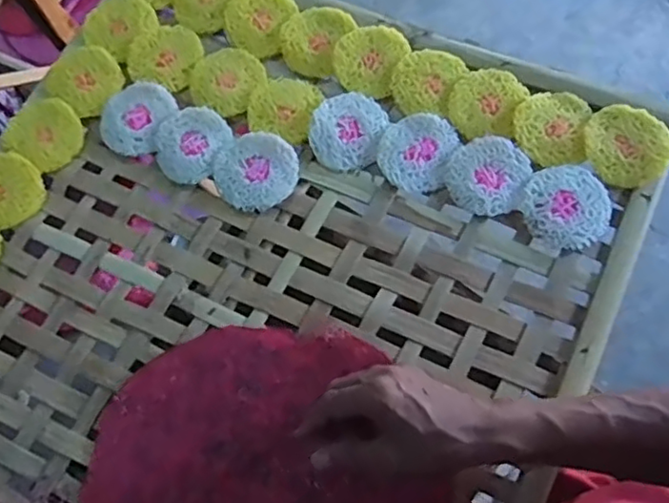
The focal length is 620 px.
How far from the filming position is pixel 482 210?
1.854 ft

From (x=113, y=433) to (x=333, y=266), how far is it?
0.23 m

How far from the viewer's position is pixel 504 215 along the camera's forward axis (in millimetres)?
569

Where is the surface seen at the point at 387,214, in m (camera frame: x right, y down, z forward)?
(0.050, -0.035, 0.580)

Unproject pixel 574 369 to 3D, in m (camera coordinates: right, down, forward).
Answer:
(0.199, 0.098, 0.511)

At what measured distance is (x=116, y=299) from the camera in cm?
58.0

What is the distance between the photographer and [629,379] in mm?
1356

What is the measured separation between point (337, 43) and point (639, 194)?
32.4 cm

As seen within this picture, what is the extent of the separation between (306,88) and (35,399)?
0.38 metres

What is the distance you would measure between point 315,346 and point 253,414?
7.6 centimetres

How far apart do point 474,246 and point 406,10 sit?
55.24 inches

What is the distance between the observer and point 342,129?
23.59 inches

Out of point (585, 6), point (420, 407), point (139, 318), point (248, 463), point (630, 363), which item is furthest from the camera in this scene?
point (585, 6)

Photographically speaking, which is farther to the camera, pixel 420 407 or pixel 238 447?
pixel 238 447

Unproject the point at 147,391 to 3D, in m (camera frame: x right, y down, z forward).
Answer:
(-0.160, 0.120, 0.544)

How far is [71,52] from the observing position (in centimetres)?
66.5

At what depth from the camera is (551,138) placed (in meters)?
0.57

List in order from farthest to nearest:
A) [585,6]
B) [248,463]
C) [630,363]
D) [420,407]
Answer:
1. [585,6]
2. [630,363]
3. [248,463]
4. [420,407]

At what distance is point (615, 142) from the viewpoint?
1.860 feet

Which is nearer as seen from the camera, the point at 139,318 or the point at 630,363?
the point at 139,318

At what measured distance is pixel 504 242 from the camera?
0.56 m

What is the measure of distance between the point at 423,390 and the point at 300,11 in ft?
1.38

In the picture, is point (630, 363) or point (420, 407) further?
point (630, 363)
